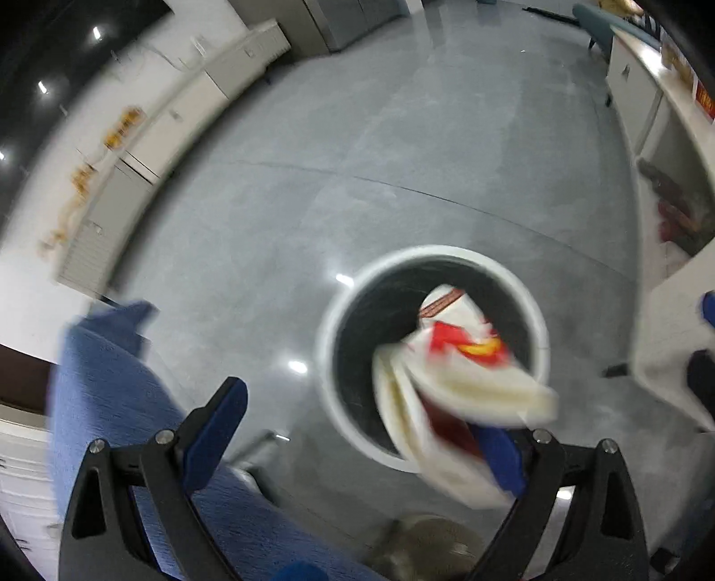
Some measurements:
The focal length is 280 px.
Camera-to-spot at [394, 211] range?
25.3 in
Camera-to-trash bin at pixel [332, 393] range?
11.3 in
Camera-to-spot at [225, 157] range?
40.3 in
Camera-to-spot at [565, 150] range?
21.3 in
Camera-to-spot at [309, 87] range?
40.8 in
